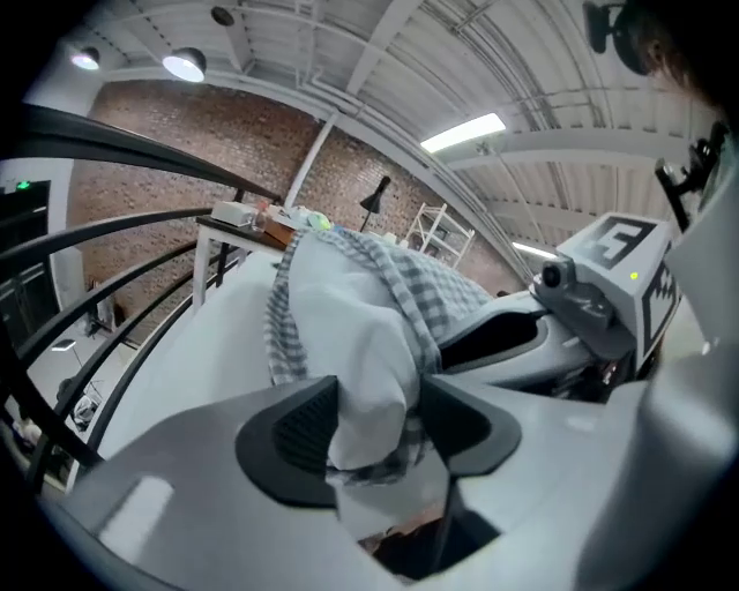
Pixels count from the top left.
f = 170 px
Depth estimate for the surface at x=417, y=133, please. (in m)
About 2.33 meters
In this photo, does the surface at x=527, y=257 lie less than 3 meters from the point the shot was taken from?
No
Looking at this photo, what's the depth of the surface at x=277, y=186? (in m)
About 2.26 meters
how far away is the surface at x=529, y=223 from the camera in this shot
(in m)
About 3.05 meters
